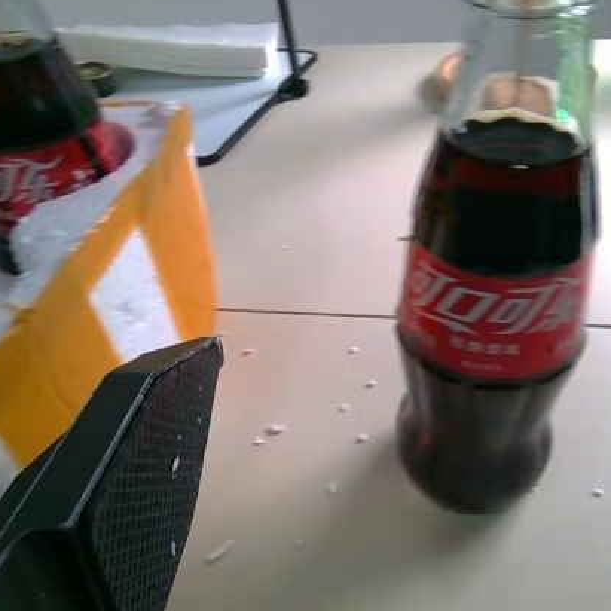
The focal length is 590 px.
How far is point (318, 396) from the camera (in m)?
0.25
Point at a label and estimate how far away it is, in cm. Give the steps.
Position in the image: (479, 326)
Edges: (400, 307), (583, 321)
Span in pixels = sqrt((583 - 400)**2 + (321 - 307)**2) = 184 px
Actual span ~ 5.0 cm
Depth = focal length * actual span / span in pixels = 590 * 5.0 / 184 = 16.0 cm
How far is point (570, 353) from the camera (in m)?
0.16
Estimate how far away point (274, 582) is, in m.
0.20
